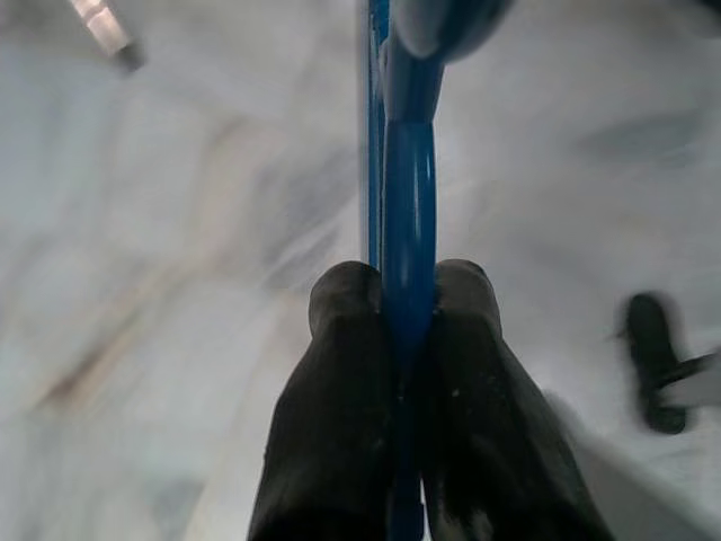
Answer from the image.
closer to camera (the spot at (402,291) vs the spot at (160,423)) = spot at (402,291)
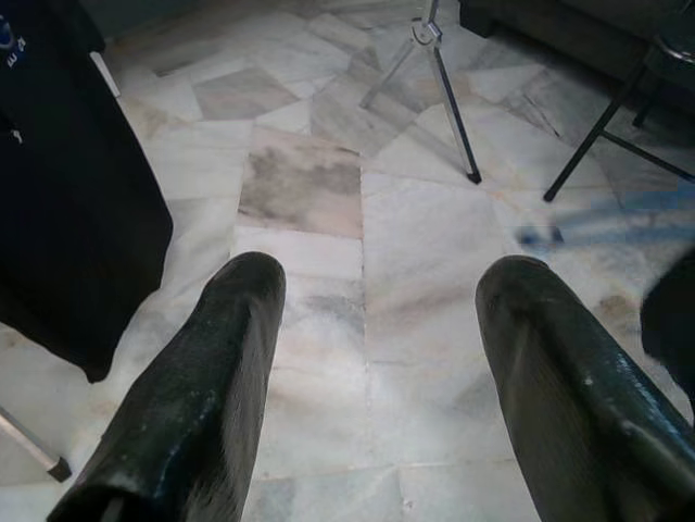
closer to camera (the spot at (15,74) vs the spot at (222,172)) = spot at (15,74)
